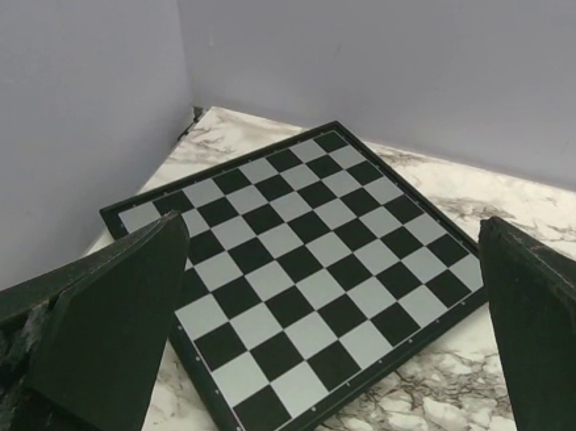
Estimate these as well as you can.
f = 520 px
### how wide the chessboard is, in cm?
~31.0 centimetres

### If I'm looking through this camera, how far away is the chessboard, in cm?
~51.5 centimetres

